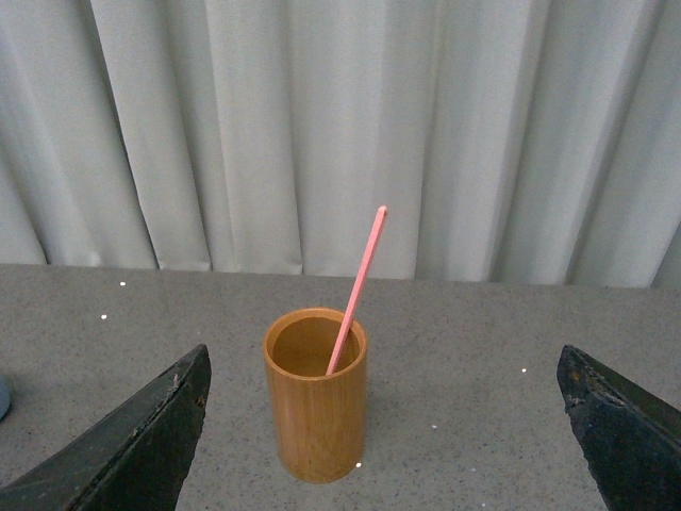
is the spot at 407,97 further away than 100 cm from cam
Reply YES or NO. NO.
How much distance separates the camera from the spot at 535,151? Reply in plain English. Estimated at 58.3 cm.
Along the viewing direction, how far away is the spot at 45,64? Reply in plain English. The camera is 50.0 cm from the spot at 45,64.
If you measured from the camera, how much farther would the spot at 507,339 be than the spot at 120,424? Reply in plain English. The spot at 507,339 is farther by 44.8 cm.
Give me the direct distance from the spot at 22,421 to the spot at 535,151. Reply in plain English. Roughly 68.4 cm in a straight line.
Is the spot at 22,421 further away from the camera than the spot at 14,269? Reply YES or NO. NO.
